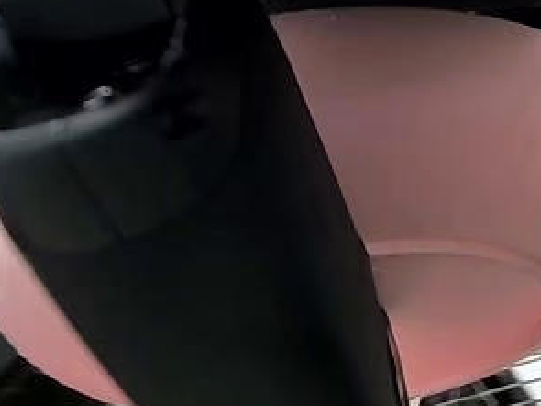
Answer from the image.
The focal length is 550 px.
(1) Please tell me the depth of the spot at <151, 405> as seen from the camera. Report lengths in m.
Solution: Roughly 0.076m.
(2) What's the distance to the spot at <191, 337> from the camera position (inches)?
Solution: Roughly 2.6in.
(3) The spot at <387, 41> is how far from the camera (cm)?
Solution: Maybe 8.2cm.
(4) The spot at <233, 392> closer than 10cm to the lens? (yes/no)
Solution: yes
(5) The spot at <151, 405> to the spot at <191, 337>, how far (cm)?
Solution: Somewhere around 1.5cm.
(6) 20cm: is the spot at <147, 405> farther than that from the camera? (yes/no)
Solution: no
